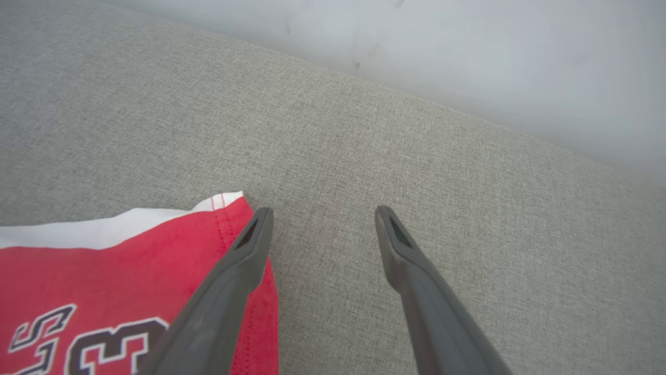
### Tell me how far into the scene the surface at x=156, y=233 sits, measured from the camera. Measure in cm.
Approximately 11.4 centimeters

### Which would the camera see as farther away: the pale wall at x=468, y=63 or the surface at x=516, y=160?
The pale wall at x=468, y=63

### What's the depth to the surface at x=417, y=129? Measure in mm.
Approximately 181 millimeters

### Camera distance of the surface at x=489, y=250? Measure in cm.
Approximately 14.9 centimeters

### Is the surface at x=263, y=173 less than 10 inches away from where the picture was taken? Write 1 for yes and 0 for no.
1

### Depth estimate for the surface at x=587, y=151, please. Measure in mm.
Approximately 304 millimeters

